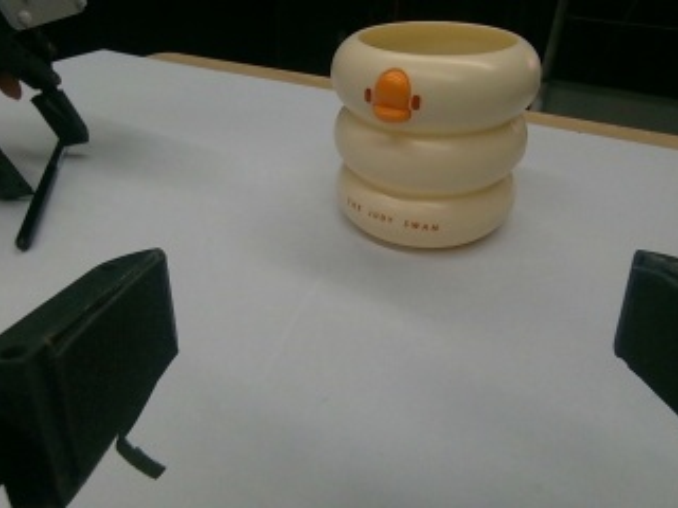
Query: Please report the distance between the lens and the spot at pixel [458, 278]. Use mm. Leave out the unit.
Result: 228
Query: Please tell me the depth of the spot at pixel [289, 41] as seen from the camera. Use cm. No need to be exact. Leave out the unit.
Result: 151
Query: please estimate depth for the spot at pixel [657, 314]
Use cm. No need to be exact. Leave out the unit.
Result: 8
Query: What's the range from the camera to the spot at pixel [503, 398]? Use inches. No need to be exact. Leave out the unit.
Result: 7
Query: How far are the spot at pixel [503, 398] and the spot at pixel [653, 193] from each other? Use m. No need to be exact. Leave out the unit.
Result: 0.21
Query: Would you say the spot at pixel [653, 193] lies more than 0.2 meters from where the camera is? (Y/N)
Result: Y
